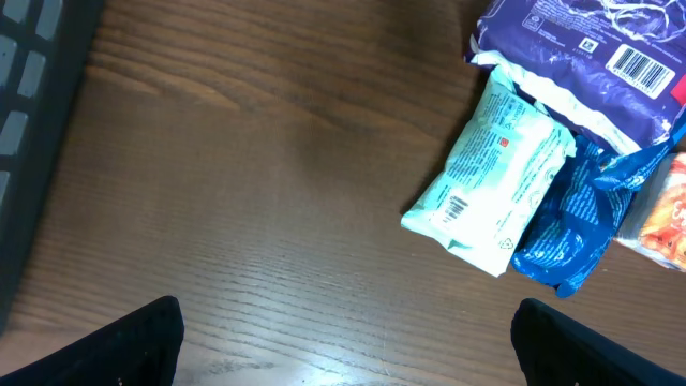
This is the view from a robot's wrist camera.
[request] Lateral offset direction of the barcode seen at (646,74) relative to the TCP: left or right?
[reply] right
[request] Lateral offset direction of the blue packet seen at (577,219) relative to the TCP: left or right?
[reply] right
[request] 200 millimeters forward along the gripper axis — would that still leave it short of the barcode seen at (646,74)?
[reply] no
[request] how far forward must the claw go to be level with the blue packet seen at (577,219)
[reply] about 136 millimeters
[request] In the gripper frame, how far must I translate up or down so I'm aligned with the barcode seen at (646,74)?
[reply] up by 44 millimeters
